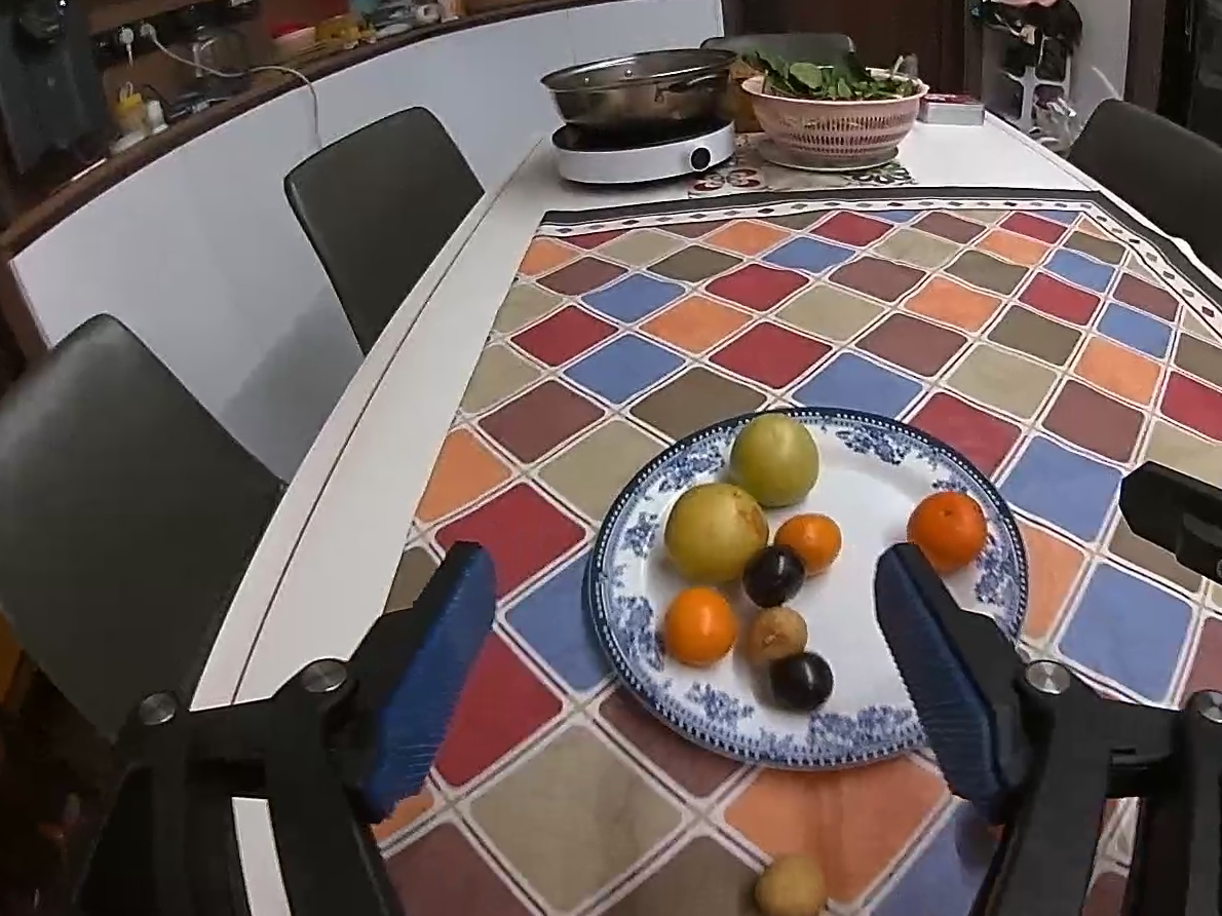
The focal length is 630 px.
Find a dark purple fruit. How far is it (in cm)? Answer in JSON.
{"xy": [774, 572], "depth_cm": 26.2}
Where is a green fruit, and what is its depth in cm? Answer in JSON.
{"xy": [774, 452], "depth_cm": 31.9}
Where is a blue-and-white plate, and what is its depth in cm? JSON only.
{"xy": [883, 466], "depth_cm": 34.4}
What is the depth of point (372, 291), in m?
0.752
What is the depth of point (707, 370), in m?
0.447
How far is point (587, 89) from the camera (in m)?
0.711
